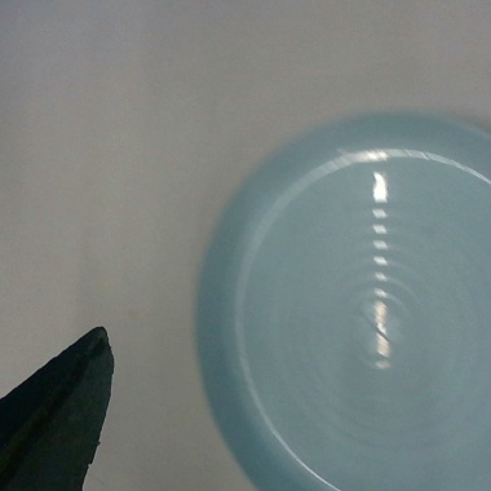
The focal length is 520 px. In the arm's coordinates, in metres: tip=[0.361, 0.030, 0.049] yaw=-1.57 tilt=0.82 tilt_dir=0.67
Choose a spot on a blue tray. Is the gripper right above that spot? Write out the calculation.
Blue tray: pixel (412, 317)
Spot straight below the gripper: (482, 315)
Offset right in the picture ≈ -0.028 m
Offset up in the picture ≈ -0.002 m
Picture right, in the arm's axes = (cos(yaw), sin(yaw)) = (cos(-1.57), sin(-1.57)) = (0.001, -1.000)
Picture up, in the arm's axes = (-sin(yaw), cos(yaw)) = (1.000, 0.001)
Move = offset right * picture right + offset up * picture up = -0.028 * (0.001, -1.000) + (-0.002) * (1.000, 0.001) = (-0.002, 0.028) m
Target = tip + move = (0.361, 0.030) + (-0.002, 0.028) = (0.359, 0.058) m
Length of the move = sqrt((-0.002)^2 + 0.028^2) = 0.028 m
Lined up (within 0.02 m)? 0.028 >= 0.02, so no
